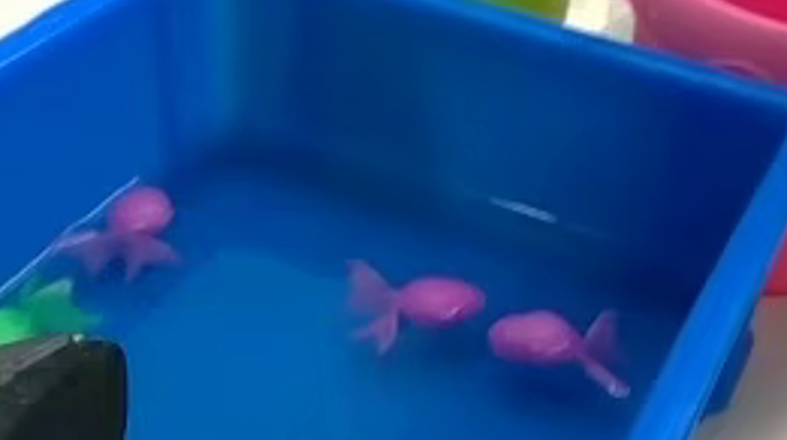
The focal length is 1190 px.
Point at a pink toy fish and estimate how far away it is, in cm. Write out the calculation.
Location: (426, 299)
Edge pixels: (350, 305), (457, 323)
Span in pixels = √((457 - 350)² + (323 - 305)²) = 109 px
Actual span ≈ 3.1 cm
Depth = focal length × actual span / span in pixels = 1190 × 3.1 / 109 = 33.8 cm
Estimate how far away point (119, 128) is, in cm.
33.1
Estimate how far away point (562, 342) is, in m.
0.316
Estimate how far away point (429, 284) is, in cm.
33.1
